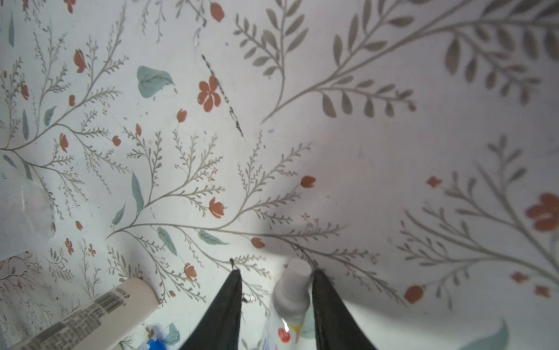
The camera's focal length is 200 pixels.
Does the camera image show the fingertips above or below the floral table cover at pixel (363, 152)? In the camera image, the fingertips are below the floral table cover at pixel (363, 152).
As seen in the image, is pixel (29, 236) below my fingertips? No.
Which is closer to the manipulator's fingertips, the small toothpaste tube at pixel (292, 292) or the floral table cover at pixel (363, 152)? The nearer one: the small toothpaste tube.
